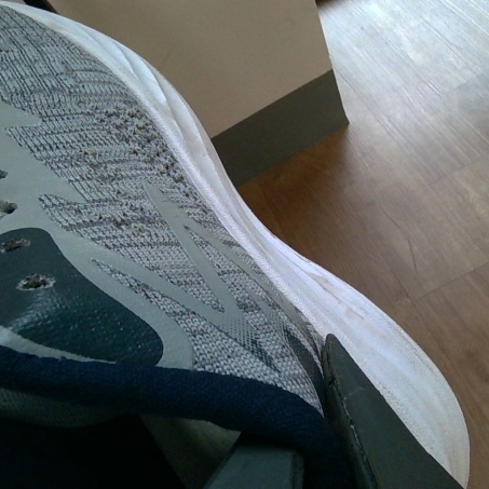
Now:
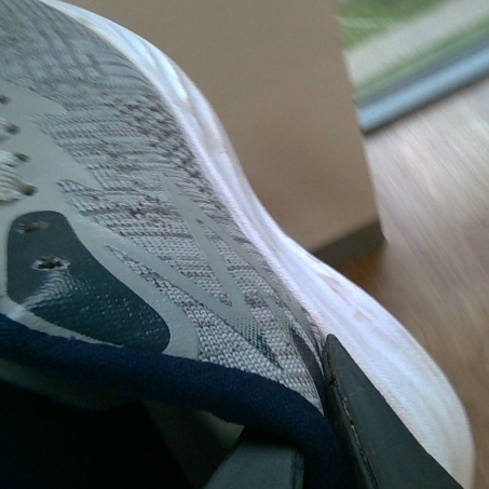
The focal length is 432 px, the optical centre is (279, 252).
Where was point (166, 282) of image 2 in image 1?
moved
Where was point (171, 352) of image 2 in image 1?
on the gripper
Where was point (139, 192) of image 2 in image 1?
moved
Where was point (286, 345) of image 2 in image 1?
moved
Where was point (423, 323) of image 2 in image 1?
[391, 276]
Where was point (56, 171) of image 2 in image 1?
moved
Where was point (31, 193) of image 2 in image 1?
moved
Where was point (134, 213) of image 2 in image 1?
moved
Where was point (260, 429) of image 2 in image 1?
on the gripper
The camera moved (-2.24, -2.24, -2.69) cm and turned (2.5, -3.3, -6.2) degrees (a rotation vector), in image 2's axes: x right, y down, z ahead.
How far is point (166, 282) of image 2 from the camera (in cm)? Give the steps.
In image 1: it moved, so can't triangulate
Estimated depth ≈ 7.8 cm
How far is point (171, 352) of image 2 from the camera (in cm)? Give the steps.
In image 1: it moves with the camera, so can't triangulate
Estimated depth ≈ 6.8 cm
